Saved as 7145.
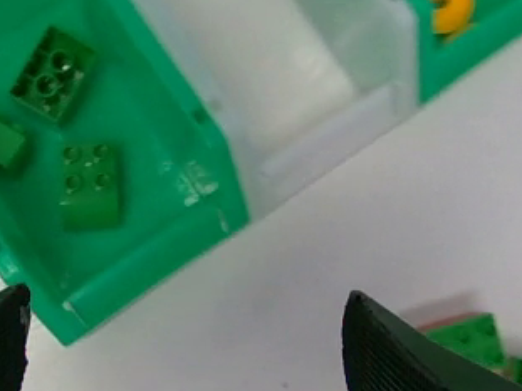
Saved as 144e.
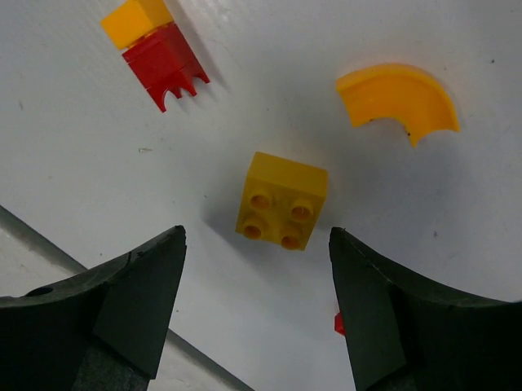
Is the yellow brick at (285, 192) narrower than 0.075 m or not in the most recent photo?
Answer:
yes
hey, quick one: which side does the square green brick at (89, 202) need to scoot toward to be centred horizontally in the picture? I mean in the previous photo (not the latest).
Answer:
right
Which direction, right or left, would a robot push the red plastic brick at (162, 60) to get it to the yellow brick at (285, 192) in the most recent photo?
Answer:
right
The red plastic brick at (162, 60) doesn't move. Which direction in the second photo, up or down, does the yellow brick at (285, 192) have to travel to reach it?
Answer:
up
